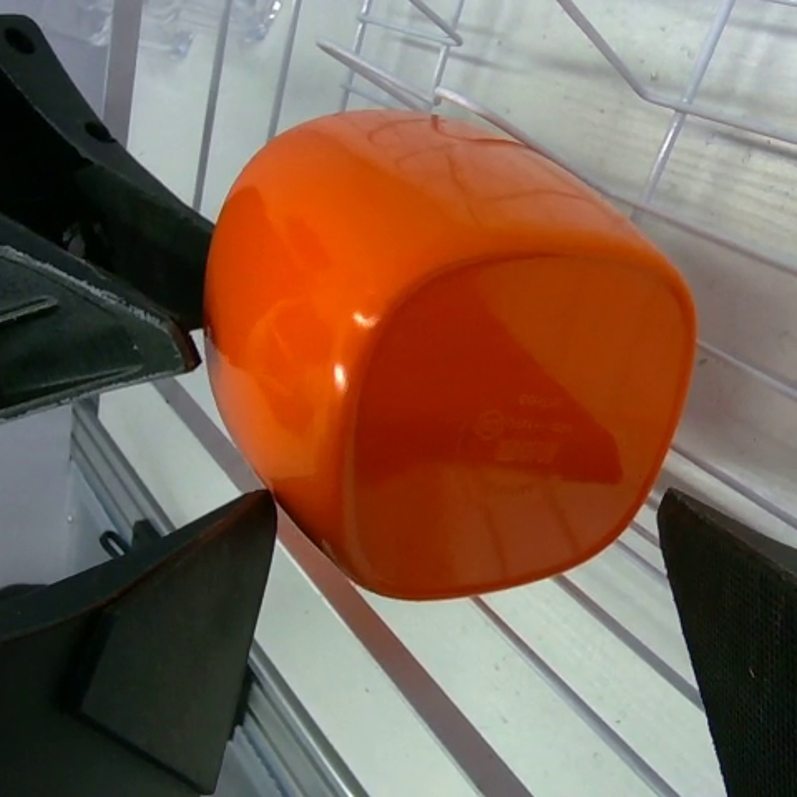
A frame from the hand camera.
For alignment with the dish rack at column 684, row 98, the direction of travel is right.
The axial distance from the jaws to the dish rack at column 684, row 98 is 12.8 cm.
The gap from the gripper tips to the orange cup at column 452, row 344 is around 4.7 cm.
